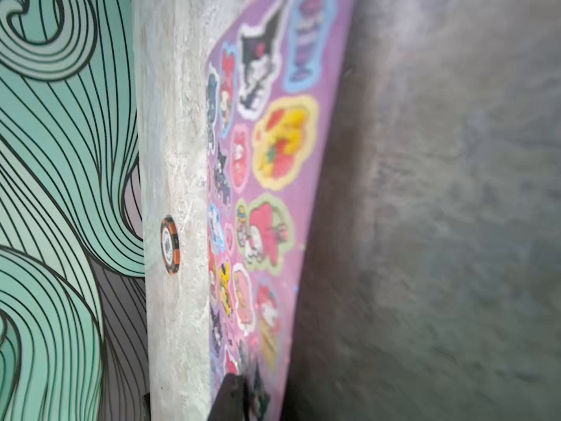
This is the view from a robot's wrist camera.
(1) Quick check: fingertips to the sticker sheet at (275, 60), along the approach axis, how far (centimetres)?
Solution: 1.1
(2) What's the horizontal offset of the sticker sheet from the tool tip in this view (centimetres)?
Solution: right: 0.6
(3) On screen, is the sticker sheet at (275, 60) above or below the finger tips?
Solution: above
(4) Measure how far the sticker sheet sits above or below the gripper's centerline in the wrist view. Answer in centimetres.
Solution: up: 9.4
